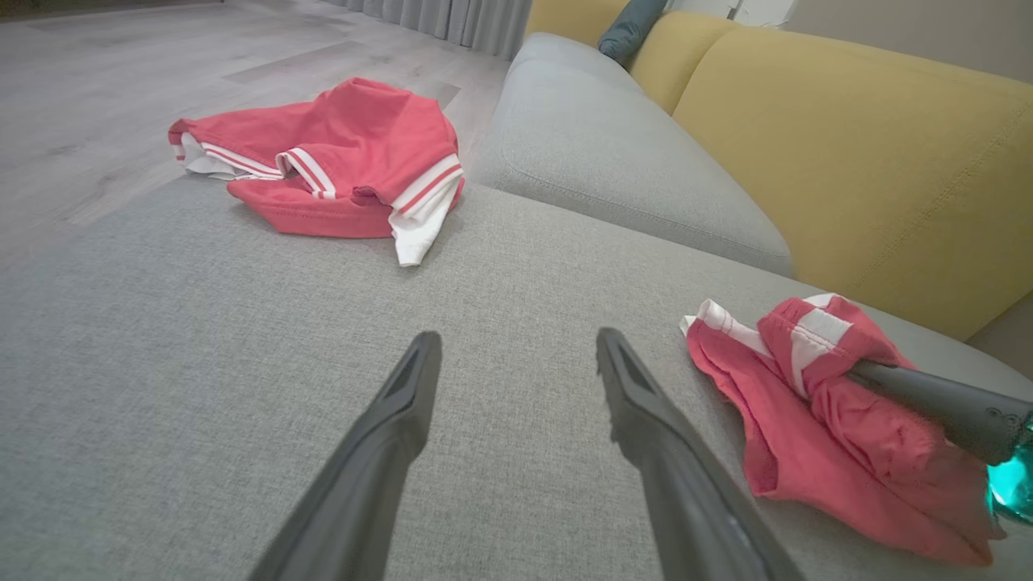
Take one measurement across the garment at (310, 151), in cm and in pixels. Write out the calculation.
True size: about 22.3 cm
Opposite edges: (196, 119), (460, 193)
Size in the image = sqrt((460 - 196)^2 + (193 - 119)^2) = 274 px
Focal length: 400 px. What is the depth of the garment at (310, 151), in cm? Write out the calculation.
Depth = focal length * true size / size in the image = 400 * 22.3 / 274 = 32.6 cm
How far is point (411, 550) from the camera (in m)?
0.15
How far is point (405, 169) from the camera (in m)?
0.28
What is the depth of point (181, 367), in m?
0.18
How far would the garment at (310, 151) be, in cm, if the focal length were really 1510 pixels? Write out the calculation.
Depth = focal length * true size / size in the image = 1510 * 22.3 / 274 = 122.9 cm
